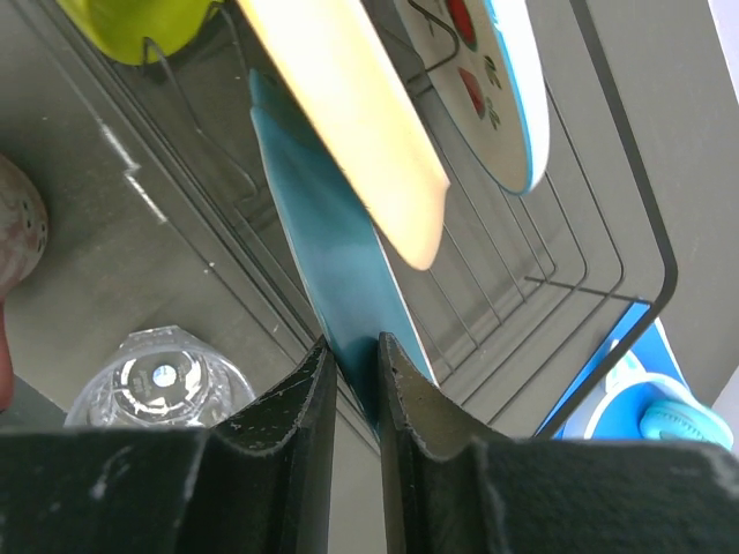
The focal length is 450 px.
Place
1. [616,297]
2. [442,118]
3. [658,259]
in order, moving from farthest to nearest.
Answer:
[658,259]
[616,297]
[442,118]

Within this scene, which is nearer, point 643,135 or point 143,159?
point 143,159

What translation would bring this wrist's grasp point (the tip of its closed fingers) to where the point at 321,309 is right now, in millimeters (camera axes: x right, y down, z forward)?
(-11, -11, -9)

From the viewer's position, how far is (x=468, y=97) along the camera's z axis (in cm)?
28.8

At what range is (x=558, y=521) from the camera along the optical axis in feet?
0.100

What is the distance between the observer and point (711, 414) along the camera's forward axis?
45.8cm

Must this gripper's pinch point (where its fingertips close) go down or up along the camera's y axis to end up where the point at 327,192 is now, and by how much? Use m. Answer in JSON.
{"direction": "up", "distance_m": 0.052}

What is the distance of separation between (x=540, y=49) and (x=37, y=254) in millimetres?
407

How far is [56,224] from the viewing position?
0.254 metres

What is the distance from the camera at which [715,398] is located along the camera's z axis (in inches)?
23.21

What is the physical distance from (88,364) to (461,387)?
0.283m

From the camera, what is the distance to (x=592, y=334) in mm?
465

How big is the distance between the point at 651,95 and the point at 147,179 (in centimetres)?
48.7

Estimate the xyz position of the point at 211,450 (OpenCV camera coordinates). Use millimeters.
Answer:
(-12, 13, 34)

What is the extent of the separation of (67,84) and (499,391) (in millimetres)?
395

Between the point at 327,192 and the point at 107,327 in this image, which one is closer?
the point at 327,192

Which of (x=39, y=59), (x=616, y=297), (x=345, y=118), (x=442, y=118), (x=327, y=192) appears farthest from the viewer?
(x=616, y=297)

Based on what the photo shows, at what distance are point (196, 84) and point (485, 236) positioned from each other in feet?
0.817

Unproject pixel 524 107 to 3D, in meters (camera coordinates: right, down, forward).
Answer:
(0.057, -0.063, 0.164)

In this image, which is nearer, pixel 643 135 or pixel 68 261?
pixel 68 261

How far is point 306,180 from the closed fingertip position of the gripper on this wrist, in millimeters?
58

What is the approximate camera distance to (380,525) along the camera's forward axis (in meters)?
0.377

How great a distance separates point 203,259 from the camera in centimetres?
29.1

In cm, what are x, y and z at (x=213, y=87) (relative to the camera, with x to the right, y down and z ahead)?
(-9.8, -12.1, 28.2)

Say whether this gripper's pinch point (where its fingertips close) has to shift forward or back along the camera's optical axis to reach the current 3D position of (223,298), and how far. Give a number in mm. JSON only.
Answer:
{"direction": "forward", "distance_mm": 150}

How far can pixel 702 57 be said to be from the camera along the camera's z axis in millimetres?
494

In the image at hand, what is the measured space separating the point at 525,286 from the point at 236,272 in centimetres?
26.0
